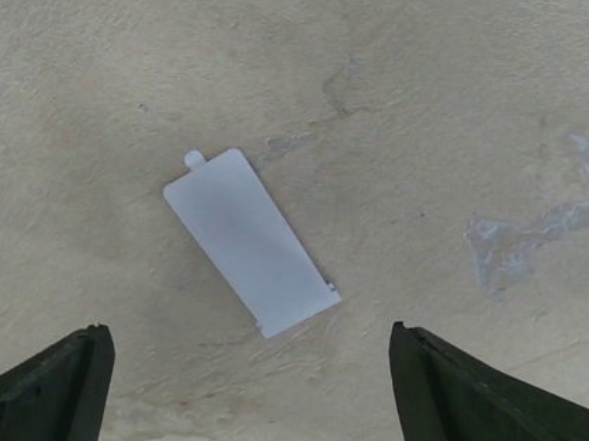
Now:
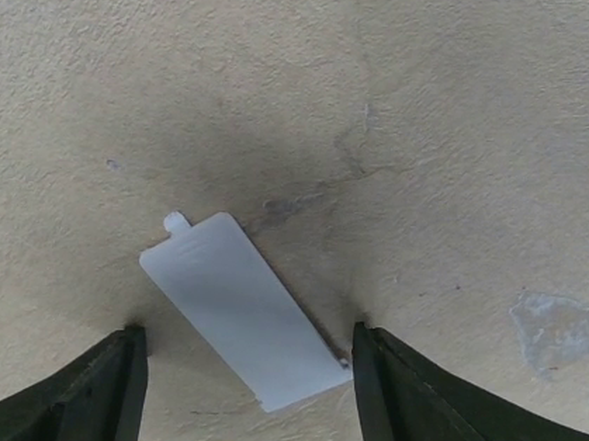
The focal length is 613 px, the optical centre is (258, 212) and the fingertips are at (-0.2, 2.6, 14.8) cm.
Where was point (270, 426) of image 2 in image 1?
[267, 355]
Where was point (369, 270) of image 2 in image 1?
[350, 200]
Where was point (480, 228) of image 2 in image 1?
[437, 160]
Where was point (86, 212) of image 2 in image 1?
[119, 152]
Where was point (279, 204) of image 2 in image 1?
[278, 141]
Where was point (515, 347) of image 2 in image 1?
[470, 269]
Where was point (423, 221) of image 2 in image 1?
[393, 155]
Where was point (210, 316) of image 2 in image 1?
[222, 246]
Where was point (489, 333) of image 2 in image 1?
[449, 257]
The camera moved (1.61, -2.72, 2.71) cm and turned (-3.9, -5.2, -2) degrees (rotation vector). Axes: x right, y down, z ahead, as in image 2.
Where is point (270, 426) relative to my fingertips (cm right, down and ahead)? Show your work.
In image 1: (267, 355)
Lens distortion: small
Corrected for the turn = (267, 355) rotated by (3.9, 5.2, 2) degrees = (318, 313)
Parallax in y = 313 - 426 = -113 px
Pixels from centre = 313 - 212 = 101 px
Depth = (focal length * move down - pixels from centre * move ahead) / parallax = (613 * (-2.72) - 101 * 2.71) / (-113) = (-1667.36 - 273.71) / (-113) = -1941.07 / (-113) = 17.2 cm
Right of the camera = (x - centre x) * depth / focal length = (270 - 258) * 17.2 / 613 = 0.3 cm
Down from the camera = (y - centre y) * depth / focal length = (426 - 212) * 17.2 / 613 = 6.0 cm
Offset = (right, down, depth) - fingertips = (0.3, 6.0, 17.2) - (-0.2, 2.6, 14.8) = (0.5, 3.4, 2.4) cm
If I closed now, would that point be between the fingertips? no
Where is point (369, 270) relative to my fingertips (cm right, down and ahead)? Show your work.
In image 1: (350, 200)
Lens distortion: small
Corrected for the turn = (350, 200) rotated by (3.9, 5.2, 2) degrees = (409, 162)
Parallax in y = 162 - 270 = -108 px
Pixels from centre = 162 - 212 = -50 px
Depth = (focal length * move down - pixels from centre * move ahead) / parallax = (613 * (-2.72) - (-50) * 2.71) / (-108) = (-1667.36 - (-135.5)) / (-108) = -1531.86 / (-108) = 14.2 cm
Right of the camera = (x - centre x) * depth / focal length = (369 - 258) * 14.2 / 613 = 2.6 cm
Down from the camera = (y - centre y) * depth / focal length = (270 - 212) * 14.2 / 613 = 1.3 cm
Offset = (right, down, depth) - fingertips = (2.6, 1.3, 14.2) - (-0.2, 2.6, 14.8) = (2.8, -1.3, -0.6) cm
If I closed now, would that point be between the fingertips? maybe
